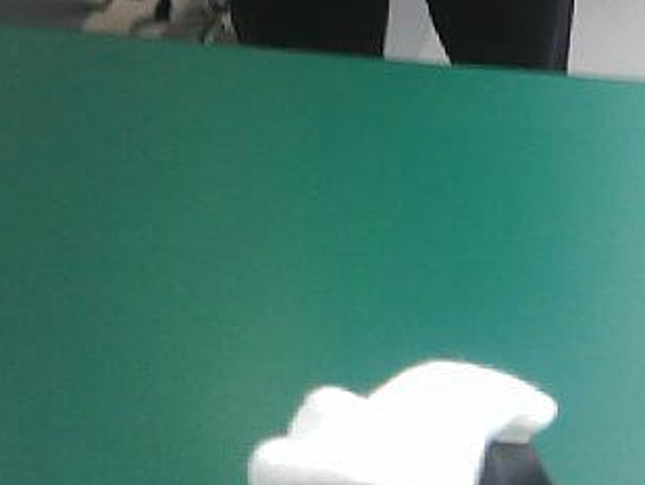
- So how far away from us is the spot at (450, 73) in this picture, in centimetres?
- It's about 77 centimetres away.
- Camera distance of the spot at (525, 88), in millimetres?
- The camera is 733 millimetres from the spot at (525, 88).
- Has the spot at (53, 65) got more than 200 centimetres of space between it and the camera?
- No
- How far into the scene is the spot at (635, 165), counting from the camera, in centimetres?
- Roughly 65 centimetres.
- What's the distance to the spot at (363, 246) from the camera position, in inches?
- It's roughly 26 inches from the lens.
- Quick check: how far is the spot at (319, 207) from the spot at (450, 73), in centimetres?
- They're about 15 centimetres apart.
